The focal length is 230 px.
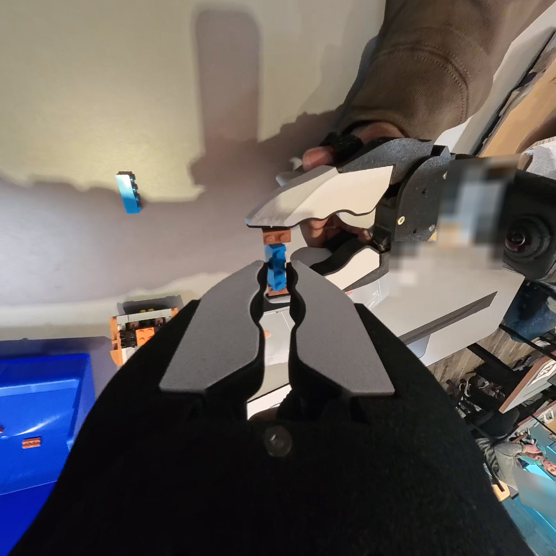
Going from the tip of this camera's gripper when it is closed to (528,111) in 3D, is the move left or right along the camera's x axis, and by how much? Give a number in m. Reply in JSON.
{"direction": "right", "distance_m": 0.331}

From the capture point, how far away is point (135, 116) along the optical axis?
18.5 cm

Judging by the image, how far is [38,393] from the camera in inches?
10.84

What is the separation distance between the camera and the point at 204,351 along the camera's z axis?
74mm

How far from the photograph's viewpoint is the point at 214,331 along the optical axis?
81mm

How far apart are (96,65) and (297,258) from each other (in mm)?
202

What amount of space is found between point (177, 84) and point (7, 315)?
26.5cm

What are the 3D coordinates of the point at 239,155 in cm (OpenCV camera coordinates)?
(-3.7, -11.8, 22.5)

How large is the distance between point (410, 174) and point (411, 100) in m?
0.073

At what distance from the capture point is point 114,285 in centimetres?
24.6

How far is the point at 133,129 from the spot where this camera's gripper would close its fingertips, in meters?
0.167

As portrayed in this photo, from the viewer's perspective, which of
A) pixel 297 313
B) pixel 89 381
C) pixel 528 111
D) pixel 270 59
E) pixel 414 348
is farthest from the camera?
pixel 414 348

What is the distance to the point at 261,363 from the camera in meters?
0.073

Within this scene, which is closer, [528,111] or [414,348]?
[528,111]

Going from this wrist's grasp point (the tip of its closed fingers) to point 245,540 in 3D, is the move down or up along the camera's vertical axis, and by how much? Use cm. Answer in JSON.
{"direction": "down", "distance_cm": 5.1}

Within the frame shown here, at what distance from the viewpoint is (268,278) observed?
146mm

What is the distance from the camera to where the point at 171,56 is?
0.576 feet

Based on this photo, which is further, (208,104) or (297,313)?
(208,104)

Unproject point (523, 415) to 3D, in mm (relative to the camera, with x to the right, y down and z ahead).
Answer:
(3412, 1918, 3243)

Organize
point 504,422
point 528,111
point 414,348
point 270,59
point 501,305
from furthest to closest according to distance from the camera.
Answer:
point 504,422 > point 501,305 > point 414,348 > point 528,111 > point 270,59

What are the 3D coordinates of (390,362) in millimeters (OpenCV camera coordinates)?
(35, 26, 72)

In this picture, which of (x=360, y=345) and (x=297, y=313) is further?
(x=297, y=313)

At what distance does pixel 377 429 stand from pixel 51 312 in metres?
0.312

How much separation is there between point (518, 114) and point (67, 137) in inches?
19.61

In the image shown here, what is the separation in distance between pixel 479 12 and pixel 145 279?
1.133 ft

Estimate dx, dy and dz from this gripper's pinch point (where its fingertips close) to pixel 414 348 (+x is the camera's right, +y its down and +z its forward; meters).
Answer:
(0.325, 0.177, 0.412)

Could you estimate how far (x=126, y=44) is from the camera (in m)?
0.165
